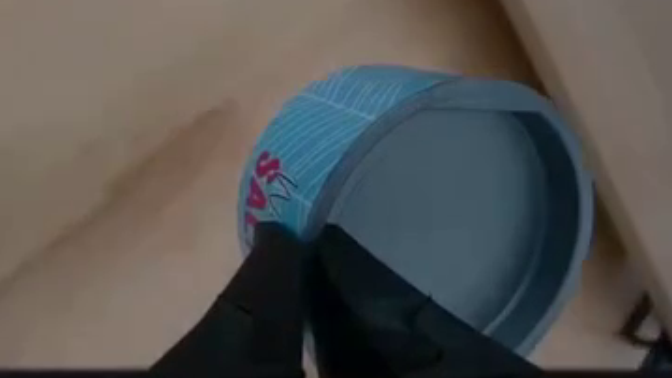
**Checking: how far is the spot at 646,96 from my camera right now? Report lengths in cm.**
39.1

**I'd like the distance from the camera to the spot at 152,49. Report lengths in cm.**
26.2

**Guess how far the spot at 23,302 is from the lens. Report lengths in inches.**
9.3

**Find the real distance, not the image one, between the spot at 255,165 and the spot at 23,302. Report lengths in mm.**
169

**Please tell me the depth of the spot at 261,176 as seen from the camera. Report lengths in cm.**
11.6

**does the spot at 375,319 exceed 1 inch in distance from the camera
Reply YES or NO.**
YES.

